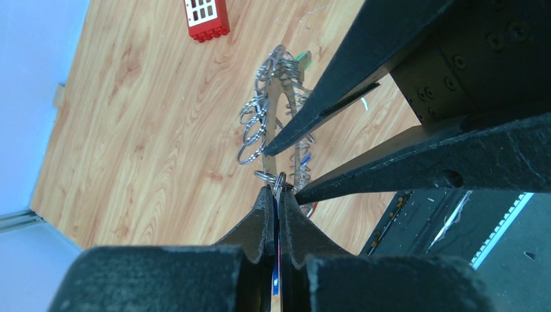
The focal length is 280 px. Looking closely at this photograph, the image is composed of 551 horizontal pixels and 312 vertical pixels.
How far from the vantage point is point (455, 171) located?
0.293 feet

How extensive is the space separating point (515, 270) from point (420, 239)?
0.126 m

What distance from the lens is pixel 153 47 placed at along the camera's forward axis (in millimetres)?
541

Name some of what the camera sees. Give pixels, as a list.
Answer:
- half-hidden blue key (275, 283)

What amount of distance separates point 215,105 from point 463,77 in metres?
0.457

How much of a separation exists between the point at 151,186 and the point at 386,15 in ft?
1.893

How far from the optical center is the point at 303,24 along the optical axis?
0.450 meters

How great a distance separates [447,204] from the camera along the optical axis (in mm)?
407

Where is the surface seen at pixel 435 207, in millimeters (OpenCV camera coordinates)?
(229, 72, 412)

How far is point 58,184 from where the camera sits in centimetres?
64.8

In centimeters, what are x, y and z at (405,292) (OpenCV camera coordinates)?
(1.4, 1.5, 3.2)

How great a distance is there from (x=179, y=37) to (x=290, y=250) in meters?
0.549

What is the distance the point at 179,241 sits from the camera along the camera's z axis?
0.556m

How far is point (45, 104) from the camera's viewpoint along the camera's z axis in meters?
0.621

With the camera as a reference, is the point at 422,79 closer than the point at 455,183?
No

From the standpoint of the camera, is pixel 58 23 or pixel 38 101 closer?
pixel 58 23

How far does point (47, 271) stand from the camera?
0.613 m

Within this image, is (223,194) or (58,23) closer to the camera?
(223,194)
